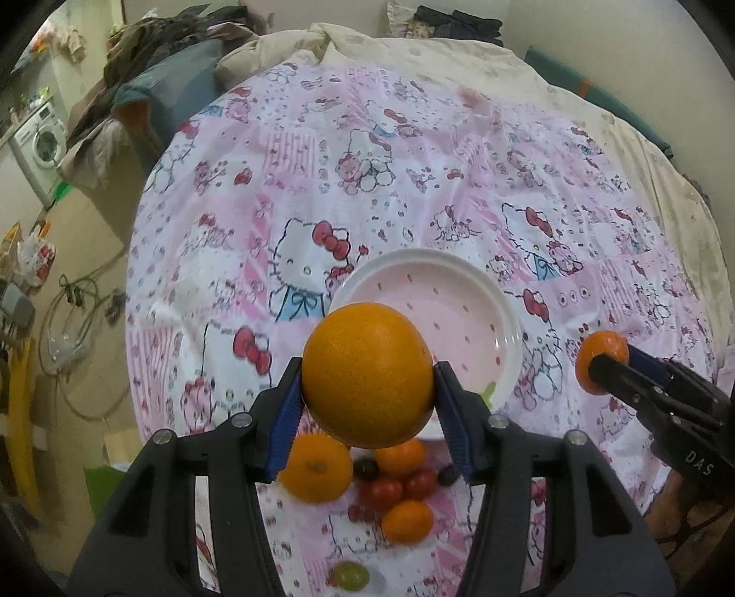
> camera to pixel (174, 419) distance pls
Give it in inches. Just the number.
8
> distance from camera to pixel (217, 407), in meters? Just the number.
0.21
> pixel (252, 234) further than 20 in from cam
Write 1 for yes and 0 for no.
0
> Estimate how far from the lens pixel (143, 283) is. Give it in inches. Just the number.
10
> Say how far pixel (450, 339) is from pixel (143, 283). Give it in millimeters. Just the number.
368
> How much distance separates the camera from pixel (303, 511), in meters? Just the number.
0.18
